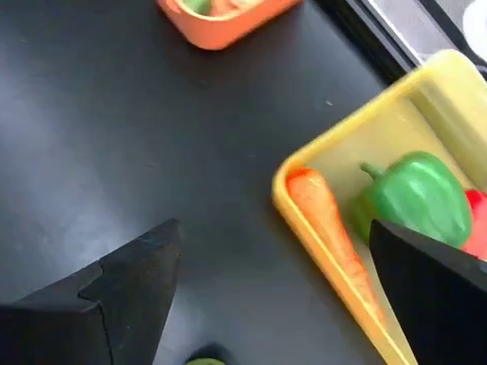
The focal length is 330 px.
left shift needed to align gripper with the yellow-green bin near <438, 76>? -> nope
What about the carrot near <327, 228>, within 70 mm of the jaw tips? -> nope
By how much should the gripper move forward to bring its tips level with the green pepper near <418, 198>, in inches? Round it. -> 4 in
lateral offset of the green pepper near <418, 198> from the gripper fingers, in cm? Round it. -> 10 cm right
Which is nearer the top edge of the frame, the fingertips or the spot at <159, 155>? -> the spot at <159, 155>
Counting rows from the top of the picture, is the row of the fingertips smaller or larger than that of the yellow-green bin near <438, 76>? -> larger
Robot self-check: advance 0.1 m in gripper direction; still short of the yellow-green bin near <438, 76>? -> yep
